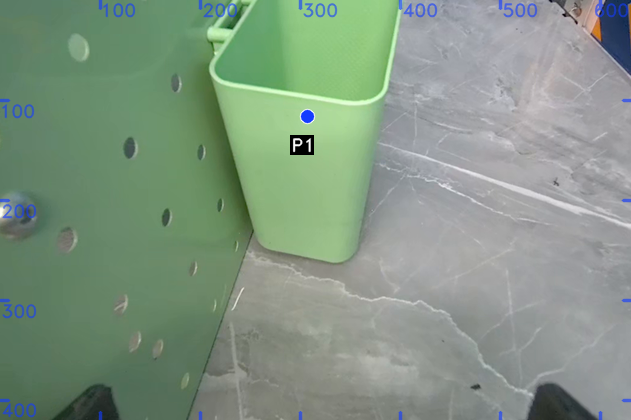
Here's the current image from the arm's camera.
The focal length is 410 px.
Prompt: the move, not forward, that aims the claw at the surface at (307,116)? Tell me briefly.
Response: 0.5 centimeters to the left and 4.3 centimeters up.

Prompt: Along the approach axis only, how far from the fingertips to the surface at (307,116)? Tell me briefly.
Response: Close to 6.4 centimeters.

